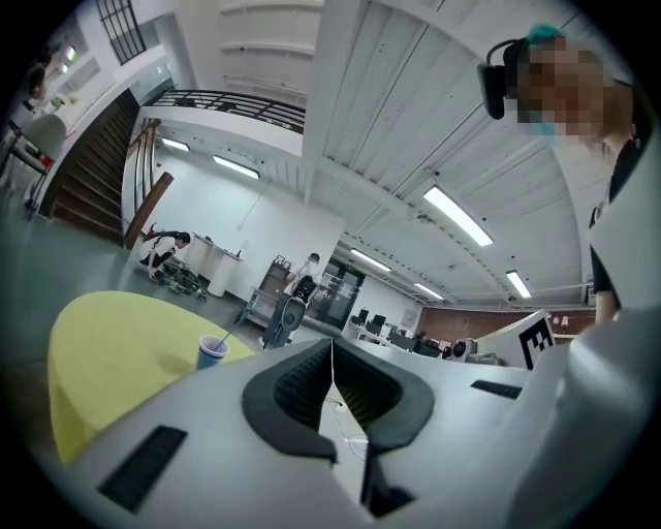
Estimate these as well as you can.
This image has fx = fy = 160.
How far off is the spot at column 226, row 208 from whoever took this picture?
Options: 4.51m | 2.79m
2.79m
checking depth order, the spot at column 408, row 221 or the spot at column 422, row 325 nearer the camera?
Options: the spot at column 408, row 221 | the spot at column 422, row 325
the spot at column 408, row 221
The spot at column 447, row 267: less than 6m from camera?
Options: Yes | No
Yes
The spot at column 372, row 303 nearer to the lens than the spot at column 383, row 164?
Options: Yes | No
No
Report the depth value at the spot at column 462, row 272.
Options: 8.89m | 2.93m | 15.46m | 5.11m
2.93m
